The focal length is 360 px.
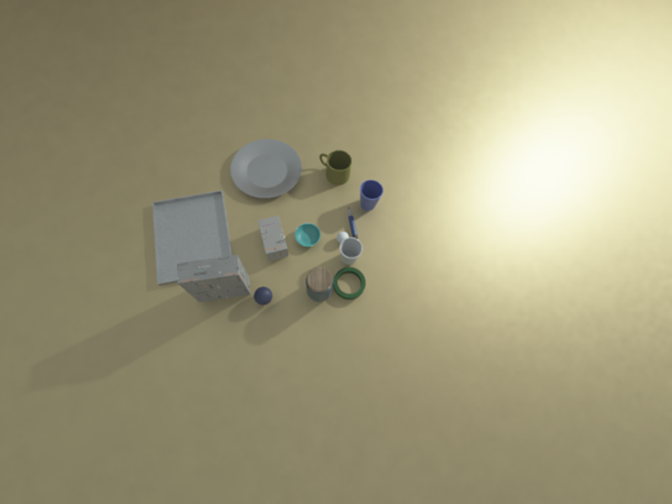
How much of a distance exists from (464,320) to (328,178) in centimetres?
66.6

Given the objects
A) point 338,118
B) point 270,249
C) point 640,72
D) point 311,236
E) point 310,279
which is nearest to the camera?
point 310,279

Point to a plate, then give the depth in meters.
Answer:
[265,168], 1.311 meters

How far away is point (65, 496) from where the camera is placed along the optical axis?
35.81 inches

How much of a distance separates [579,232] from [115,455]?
159.8cm

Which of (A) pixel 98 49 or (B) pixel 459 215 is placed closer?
(B) pixel 459 215

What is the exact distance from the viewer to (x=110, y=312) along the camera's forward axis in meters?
1.089

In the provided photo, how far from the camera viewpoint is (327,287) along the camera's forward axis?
103.8 cm

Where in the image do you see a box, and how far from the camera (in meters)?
(213, 278), 0.950 meters

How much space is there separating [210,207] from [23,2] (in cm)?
135.2

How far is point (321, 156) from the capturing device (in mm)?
1277

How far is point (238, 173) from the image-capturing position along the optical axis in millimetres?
1284

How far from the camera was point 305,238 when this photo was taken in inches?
47.78

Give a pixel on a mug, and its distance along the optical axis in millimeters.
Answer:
[339,164], 1327 millimeters

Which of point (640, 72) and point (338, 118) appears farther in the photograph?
point (640, 72)

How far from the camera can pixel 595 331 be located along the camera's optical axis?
1.149 metres

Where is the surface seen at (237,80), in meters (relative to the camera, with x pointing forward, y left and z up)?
(1.470, 0.401, 0.698)

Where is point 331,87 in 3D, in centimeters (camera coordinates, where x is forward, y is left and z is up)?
(148.2, 1.9, 67.2)

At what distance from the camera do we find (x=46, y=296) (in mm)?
1097

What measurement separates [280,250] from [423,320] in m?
0.499
